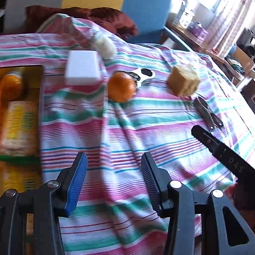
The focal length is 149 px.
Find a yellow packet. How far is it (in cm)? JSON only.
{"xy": [21, 121], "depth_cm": 16.0}
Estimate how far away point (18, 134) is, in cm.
14.5
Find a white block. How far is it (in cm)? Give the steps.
Position in the image: (82, 67)
Endpoints: (65, 68), (100, 67)
Apparent span = √((100 - 65)² + (68 - 67)²) = 35 px
Physical span ≈ 6.3 cm
Distance = focal length · physical span / apparent span = 149 · 6.3 / 35 = 26.8 cm
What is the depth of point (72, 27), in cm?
38.4
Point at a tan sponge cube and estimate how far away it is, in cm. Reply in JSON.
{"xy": [183, 80], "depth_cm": 32.6}
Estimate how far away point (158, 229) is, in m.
0.146
